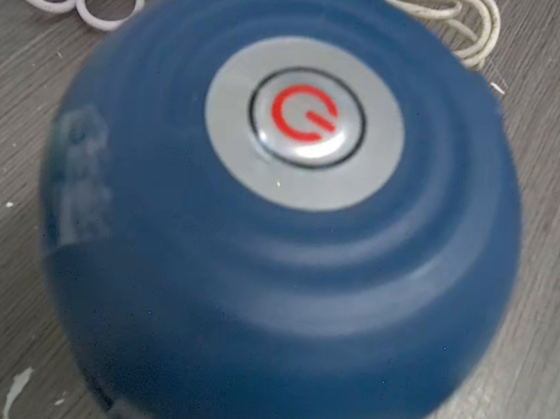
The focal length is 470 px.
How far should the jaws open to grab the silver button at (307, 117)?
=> 0.018 metres.
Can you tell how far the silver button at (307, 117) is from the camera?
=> 0.071 metres.
